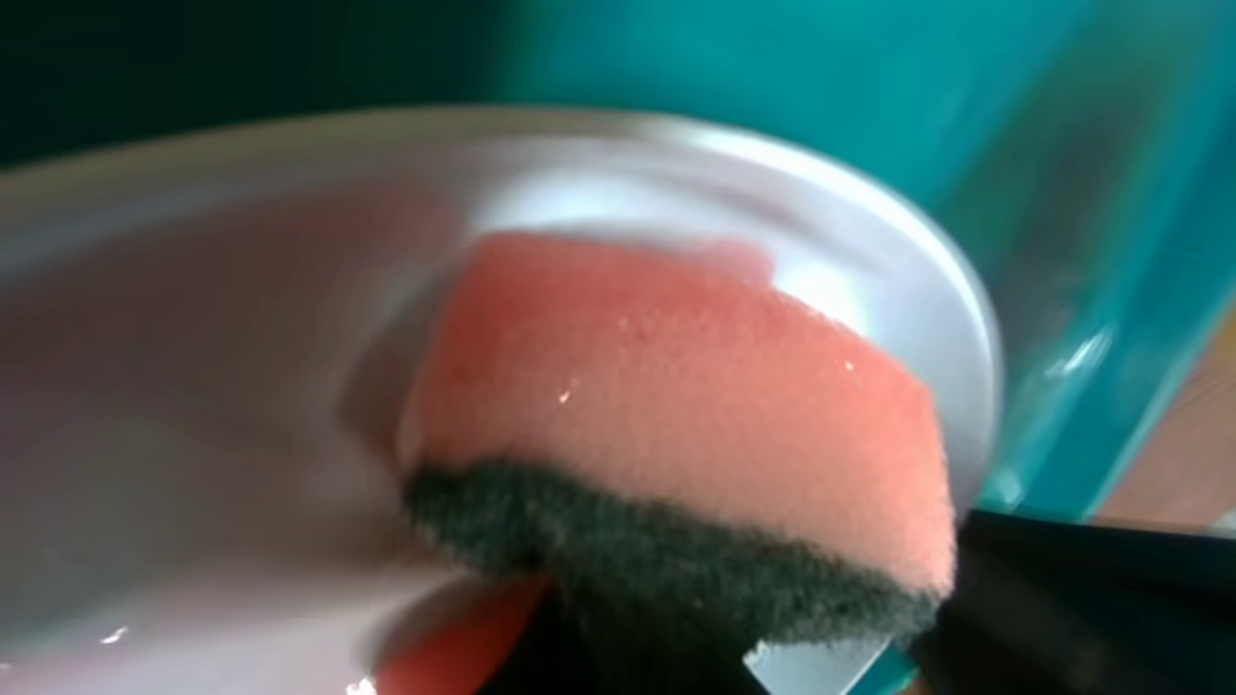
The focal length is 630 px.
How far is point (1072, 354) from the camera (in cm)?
15.5
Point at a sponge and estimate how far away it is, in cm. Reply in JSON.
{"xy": [671, 450], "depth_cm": 7.4}
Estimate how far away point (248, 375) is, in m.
0.072
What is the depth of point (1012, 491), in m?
0.191
